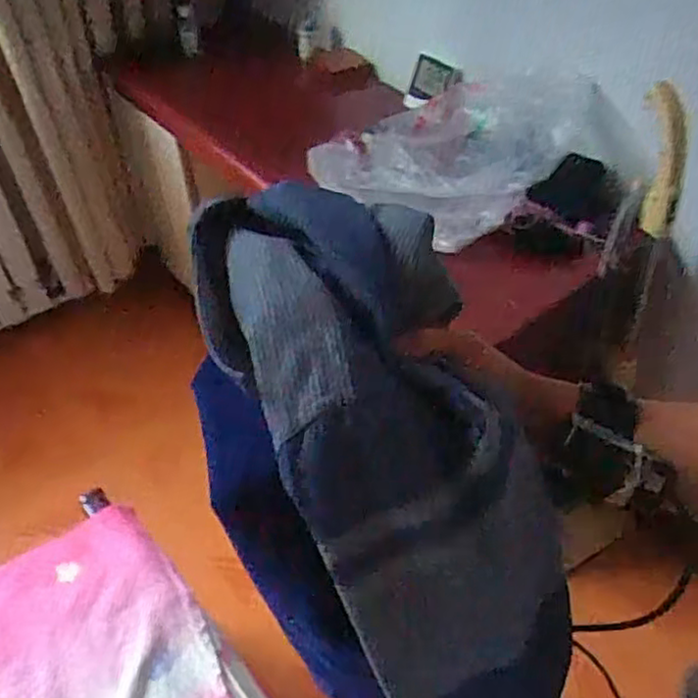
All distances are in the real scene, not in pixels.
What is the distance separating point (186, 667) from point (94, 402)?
1.115 meters

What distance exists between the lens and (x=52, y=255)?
170.6 cm

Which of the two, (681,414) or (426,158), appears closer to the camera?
(681,414)

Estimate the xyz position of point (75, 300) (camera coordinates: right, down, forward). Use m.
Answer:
(-0.710, -0.126, 1.785)

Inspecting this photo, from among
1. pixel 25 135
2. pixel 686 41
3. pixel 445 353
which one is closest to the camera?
pixel 445 353

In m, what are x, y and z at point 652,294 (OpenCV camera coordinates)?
(0.480, -0.086, 1.084)

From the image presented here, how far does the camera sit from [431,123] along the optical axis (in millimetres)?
1167

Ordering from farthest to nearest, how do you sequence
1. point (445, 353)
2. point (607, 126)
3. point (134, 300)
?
point (134, 300), point (607, 126), point (445, 353)

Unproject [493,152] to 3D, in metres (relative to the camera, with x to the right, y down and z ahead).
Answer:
(0.236, -0.320, 1.118)

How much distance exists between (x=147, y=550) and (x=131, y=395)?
3.098 feet

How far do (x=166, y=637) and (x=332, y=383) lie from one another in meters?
0.606

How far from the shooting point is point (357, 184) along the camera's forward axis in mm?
1116

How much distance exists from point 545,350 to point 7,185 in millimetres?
1256

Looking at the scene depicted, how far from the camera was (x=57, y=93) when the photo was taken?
1405 millimetres

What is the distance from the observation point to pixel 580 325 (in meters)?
1.074

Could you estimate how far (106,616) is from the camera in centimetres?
84.0

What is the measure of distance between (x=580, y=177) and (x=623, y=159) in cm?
7.8

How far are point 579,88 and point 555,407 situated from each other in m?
0.787

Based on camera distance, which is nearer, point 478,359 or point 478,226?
point 478,359

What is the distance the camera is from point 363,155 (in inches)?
44.69

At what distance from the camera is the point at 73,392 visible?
1.787 m

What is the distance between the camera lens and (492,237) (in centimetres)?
104.9
